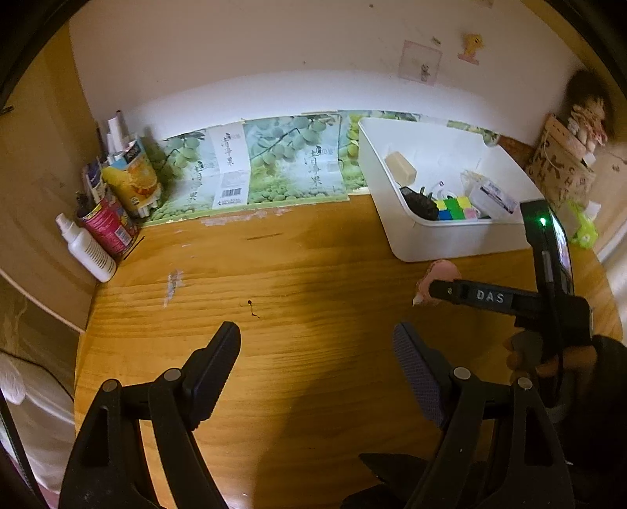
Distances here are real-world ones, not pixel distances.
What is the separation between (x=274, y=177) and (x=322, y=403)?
0.342 m

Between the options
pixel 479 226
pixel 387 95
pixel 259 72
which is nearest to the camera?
pixel 479 226

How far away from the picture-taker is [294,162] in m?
0.403

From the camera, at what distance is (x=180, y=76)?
0.233 m

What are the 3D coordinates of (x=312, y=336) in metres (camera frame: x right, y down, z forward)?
(-0.002, 0.079, 0.244)

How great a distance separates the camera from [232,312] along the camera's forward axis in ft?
0.845

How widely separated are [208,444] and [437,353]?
0.766ft

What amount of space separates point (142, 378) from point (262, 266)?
0.210 m

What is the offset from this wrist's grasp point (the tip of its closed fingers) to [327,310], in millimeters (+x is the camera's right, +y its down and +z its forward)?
(15, 19, 130)

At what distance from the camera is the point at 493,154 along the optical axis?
0.369 metres

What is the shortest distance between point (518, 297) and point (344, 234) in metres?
0.230

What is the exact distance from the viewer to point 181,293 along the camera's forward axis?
0.270 metres

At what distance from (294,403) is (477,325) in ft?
0.765

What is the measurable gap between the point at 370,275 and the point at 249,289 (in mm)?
144

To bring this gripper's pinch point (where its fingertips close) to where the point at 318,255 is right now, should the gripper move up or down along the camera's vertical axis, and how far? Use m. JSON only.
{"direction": "up", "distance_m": 0.042}

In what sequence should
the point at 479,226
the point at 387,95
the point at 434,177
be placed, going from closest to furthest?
the point at 479,226 < the point at 387,95 < the point at 434,177

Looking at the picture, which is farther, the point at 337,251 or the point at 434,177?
the point at 434,177

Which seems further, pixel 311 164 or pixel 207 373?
pixel 311 164

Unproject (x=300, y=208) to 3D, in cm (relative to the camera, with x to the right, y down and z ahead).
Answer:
(-2.0, -7.8, 34.5)

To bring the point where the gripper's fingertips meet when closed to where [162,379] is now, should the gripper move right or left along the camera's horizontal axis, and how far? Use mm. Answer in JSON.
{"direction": "left", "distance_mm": 54}

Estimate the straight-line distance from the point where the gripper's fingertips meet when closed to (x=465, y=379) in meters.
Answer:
0.084

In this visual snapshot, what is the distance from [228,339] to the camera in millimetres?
98

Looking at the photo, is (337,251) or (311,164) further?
(311,164)

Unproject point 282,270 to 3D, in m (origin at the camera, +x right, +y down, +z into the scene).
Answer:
(-0.038, 0.010, 0.288)

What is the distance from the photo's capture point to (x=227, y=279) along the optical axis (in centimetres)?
28.1

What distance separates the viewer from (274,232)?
12.63 inches

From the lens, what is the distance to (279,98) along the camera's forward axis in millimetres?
302
